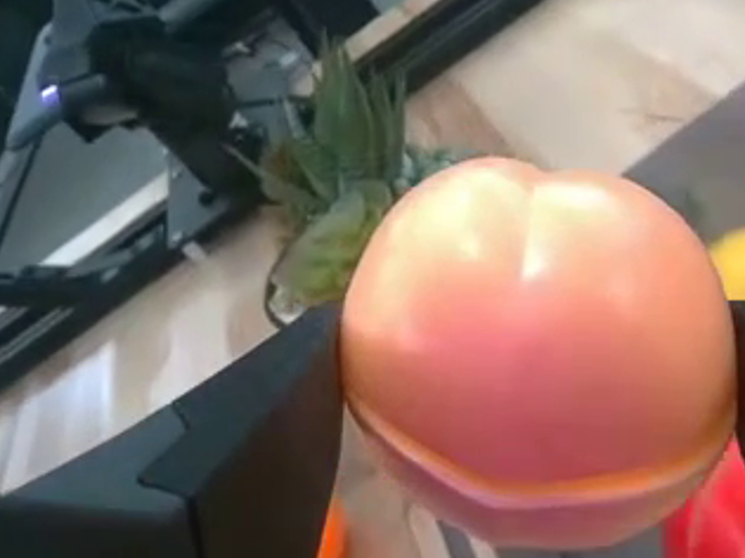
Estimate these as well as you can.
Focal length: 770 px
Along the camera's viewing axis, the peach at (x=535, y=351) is 85 mm out.
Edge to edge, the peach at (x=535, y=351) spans 48 mm.
